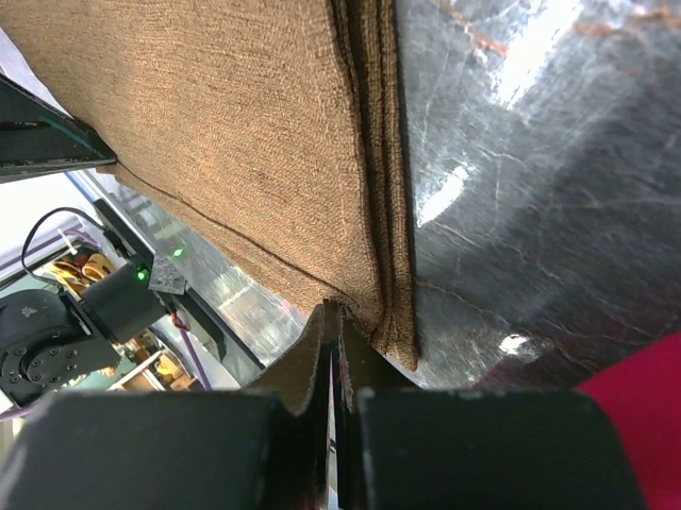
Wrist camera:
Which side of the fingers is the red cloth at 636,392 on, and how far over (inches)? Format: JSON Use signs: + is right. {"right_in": 1.9}
